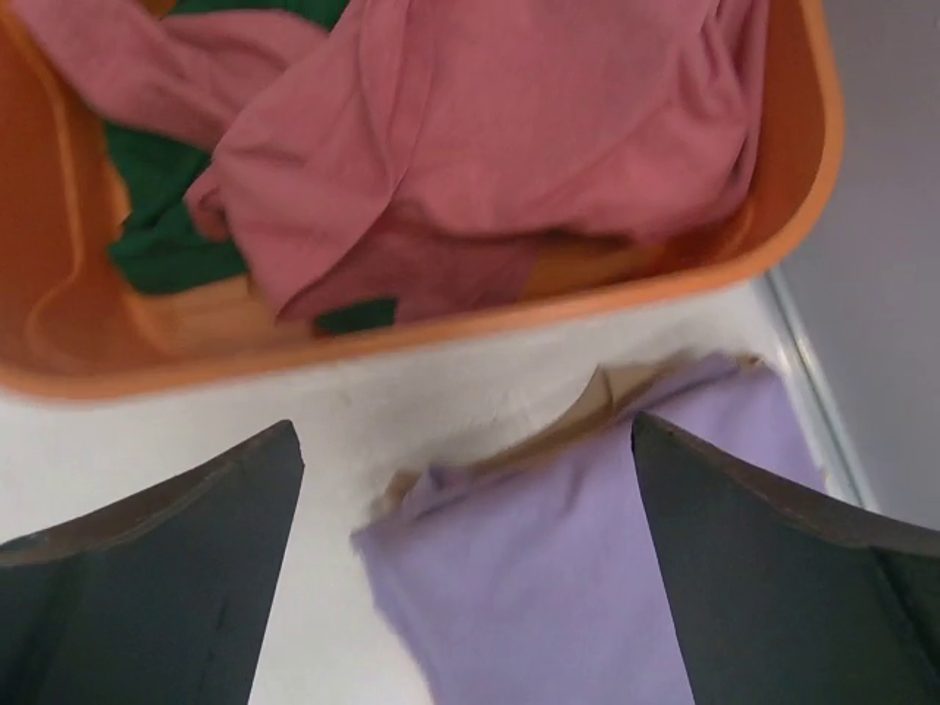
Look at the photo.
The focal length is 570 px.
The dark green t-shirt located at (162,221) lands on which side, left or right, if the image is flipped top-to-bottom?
left
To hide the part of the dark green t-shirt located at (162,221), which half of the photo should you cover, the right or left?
left
